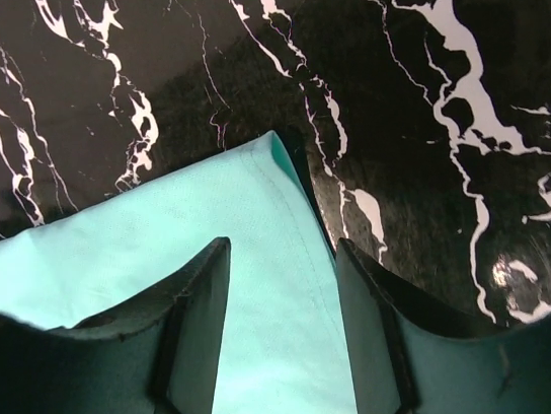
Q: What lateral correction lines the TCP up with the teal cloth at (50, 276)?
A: 6.5 inches left.
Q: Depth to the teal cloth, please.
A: Approx. 11.0 inches.
